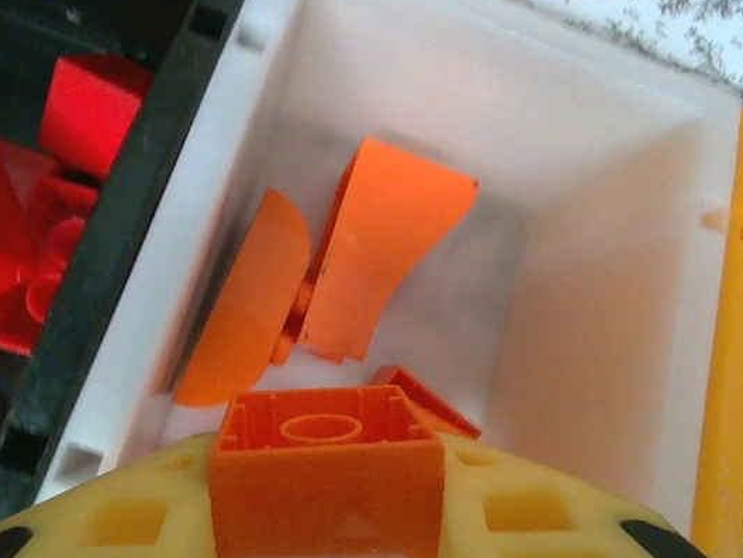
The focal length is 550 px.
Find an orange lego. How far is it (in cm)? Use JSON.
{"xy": [338, 465], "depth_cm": 7.1}
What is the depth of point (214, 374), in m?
0.140
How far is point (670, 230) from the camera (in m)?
0.138
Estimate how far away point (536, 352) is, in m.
0.174
